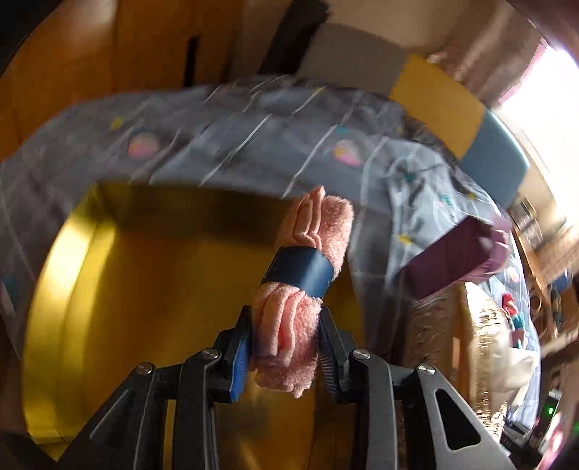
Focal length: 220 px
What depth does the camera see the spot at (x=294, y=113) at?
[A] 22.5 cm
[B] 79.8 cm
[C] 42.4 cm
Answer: C
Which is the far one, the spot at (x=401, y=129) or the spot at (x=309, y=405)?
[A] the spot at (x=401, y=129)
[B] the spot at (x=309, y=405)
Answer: A
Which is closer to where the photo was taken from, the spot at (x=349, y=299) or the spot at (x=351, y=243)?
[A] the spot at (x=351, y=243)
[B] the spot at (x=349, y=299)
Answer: B
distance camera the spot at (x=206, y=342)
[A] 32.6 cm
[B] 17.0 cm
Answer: B
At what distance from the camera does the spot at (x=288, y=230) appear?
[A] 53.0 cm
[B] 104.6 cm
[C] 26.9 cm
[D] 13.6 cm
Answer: D
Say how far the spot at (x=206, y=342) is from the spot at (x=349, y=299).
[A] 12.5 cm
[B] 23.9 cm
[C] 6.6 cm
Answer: A
